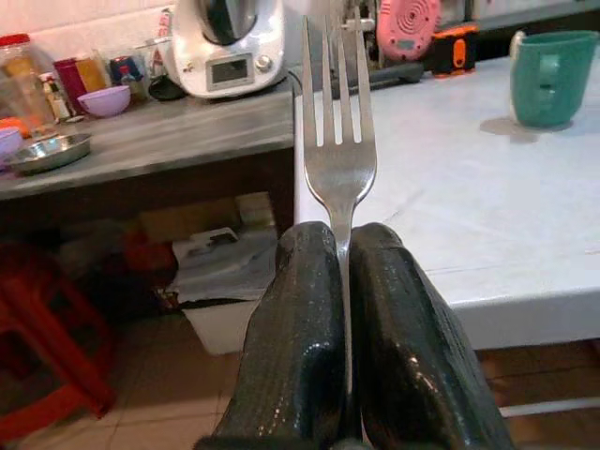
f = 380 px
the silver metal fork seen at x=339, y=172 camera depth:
11.5 cm.
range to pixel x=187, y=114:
87.8 cm.
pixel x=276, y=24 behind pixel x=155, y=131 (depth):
13.6 cm.
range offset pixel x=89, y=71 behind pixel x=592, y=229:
83.9 cm.
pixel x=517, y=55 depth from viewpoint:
41.8 cm.
